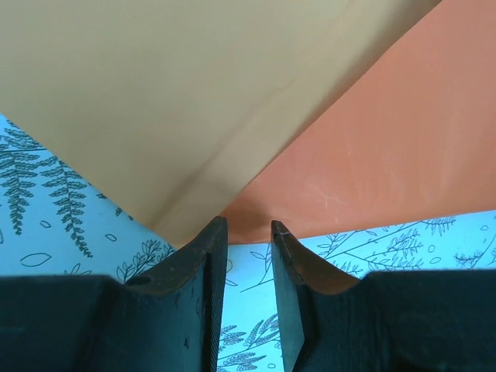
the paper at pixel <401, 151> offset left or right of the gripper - Right: 9.7 cm.
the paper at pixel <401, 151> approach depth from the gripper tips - 5.9 cm.
